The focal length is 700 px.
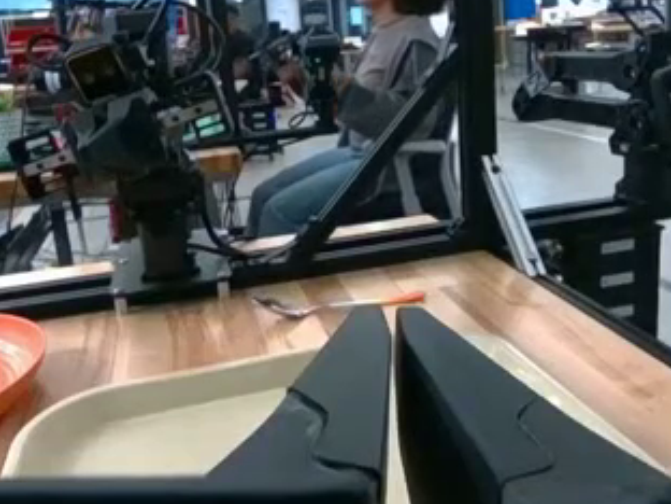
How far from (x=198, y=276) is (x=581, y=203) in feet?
1.622

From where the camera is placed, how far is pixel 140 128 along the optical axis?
641mm

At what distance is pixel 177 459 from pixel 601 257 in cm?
60.4

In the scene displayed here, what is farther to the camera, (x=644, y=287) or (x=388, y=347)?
(x=644, y=287)

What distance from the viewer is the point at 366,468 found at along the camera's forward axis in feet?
0.202

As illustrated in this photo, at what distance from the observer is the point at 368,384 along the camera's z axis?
78 millimetres

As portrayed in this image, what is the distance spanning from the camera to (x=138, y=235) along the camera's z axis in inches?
32.19

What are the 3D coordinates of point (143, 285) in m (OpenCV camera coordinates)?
(-0.208, 0.035, 0.755)

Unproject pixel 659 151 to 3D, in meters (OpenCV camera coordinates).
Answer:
(0.403, -0.125, 0.856)

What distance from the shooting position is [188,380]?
0.541 m

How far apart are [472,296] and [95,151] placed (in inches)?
15.24

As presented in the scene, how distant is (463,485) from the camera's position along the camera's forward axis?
0.070 metres

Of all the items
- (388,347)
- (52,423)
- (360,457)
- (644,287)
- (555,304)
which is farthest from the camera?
(644,287)

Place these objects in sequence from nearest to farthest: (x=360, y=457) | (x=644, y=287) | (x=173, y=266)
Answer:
(x=360, y=457), (x=173, y=266), (x=644, y=287)

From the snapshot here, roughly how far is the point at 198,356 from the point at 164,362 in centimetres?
3.0

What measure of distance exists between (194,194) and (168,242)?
0.191 feet

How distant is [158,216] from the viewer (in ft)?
2.461

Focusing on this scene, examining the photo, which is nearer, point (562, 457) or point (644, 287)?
point (562, 457)

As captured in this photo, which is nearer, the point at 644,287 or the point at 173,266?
the point at 173,266

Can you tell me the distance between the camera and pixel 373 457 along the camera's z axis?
0.064 meters

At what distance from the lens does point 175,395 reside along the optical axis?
1.758ft

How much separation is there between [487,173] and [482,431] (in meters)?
0.761

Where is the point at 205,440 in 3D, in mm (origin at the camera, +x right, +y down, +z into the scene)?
(-90, 130, 489)
